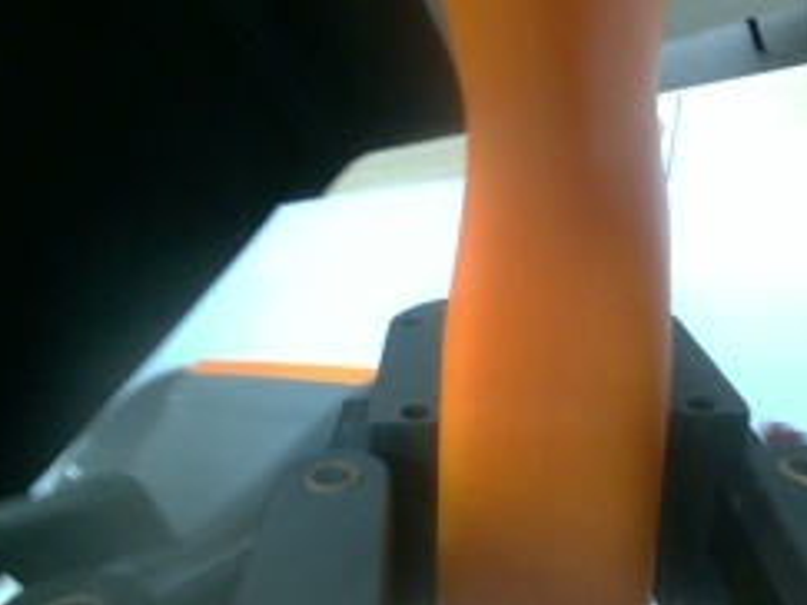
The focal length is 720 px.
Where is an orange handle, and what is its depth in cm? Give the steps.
Pixel: (556, 357)
Edge pixels: (449, 315), (665, 315)
Size in pixels = 665 - 449 = 216 px
True size ≈ 2.1 cm
Distance = focal length * true size / size in pixels = 720 * 2.1 / 216 = 7.0 cm
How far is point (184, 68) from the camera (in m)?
1.381
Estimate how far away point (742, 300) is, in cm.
29.6
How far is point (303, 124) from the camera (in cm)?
148.6
